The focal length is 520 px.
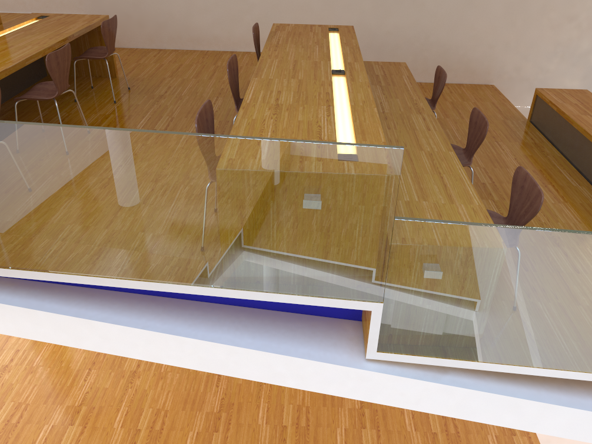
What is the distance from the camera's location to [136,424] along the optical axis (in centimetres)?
507

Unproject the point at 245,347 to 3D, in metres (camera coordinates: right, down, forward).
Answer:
(-0.25, 0.63, 2.60)

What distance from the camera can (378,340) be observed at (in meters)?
2.54

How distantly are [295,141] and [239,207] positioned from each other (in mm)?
396

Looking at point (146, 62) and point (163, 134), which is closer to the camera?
point (163, 134)

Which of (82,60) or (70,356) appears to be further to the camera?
(70,356)

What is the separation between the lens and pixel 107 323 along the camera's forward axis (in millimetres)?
2619

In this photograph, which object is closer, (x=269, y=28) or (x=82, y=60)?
(x=82, y=60)

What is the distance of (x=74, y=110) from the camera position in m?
4.52

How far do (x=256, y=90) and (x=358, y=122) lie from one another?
0.76 meters

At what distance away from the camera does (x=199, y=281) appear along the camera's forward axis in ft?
8.13

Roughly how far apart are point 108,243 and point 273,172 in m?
0.89

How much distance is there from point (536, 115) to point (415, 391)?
379 cm

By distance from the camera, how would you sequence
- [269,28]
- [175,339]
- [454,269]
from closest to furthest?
[454,269] → [175,339] → [269,28]

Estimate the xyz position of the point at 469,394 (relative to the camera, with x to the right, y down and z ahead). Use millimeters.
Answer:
(857, 852, 2570)

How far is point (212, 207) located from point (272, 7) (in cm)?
465

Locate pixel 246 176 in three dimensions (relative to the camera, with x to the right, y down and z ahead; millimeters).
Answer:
(-206, -190, 2158)

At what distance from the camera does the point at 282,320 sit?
2800 millimetres

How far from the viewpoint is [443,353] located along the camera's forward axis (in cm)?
253

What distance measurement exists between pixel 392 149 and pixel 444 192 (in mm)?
835

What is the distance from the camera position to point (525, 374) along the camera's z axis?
8.32 feet

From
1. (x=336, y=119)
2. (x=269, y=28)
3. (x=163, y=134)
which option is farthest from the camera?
(x=269, y=28)

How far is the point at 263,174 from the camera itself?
84.5 inches
